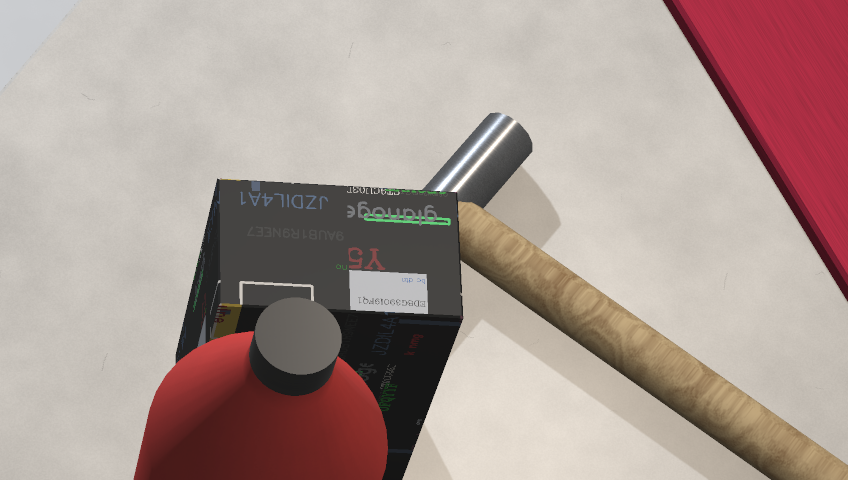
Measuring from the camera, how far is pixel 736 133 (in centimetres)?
165.4

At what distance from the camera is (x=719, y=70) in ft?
5.436

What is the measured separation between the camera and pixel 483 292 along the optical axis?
62.49 inches

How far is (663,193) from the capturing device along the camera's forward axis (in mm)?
1631

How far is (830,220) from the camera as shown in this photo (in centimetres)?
162.5

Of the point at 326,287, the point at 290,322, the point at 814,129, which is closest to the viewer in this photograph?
the point at 290,322

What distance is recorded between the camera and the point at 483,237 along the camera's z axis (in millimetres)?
1573

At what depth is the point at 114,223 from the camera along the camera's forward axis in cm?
157.2

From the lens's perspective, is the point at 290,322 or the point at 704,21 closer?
the point at 290,322

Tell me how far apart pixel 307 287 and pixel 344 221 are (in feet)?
0.115

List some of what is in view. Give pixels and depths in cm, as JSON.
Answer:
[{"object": "hammer", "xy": [609, 318], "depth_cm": 156.2}]

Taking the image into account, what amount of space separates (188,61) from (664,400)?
0.272m

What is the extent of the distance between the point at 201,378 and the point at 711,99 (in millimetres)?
483

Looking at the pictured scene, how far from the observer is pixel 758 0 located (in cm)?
168.0

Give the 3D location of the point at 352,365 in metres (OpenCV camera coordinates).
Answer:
(-0.029, 0.051, 1.432)

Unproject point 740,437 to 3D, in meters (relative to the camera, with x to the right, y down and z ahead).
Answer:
(0.140, 0.087, 1.549)

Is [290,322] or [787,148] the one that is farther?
[787,148]

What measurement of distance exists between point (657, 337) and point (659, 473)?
0.060m
